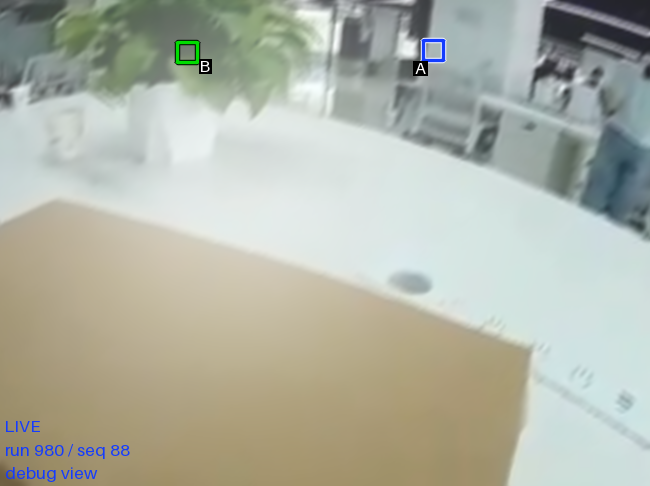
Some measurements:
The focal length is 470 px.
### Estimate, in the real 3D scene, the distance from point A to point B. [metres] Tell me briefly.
Around 5.18 m.

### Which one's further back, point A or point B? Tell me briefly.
Farther: point A

